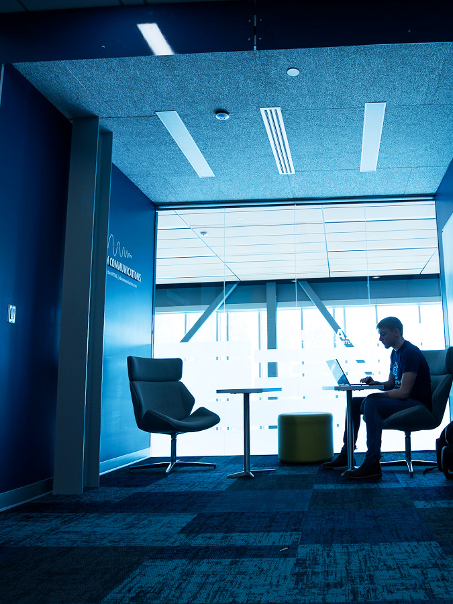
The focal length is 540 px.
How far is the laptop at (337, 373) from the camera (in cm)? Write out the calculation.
Edges: (331, 359), (344, 385)
Physical size ≈ 25.1 cm
Apparent size = √((344 - 331)² + (385 - 359)²) = 29 px
Depth = focal length · physical size / apparent size = 540 · 25.1 / 29 = 467.4 cm
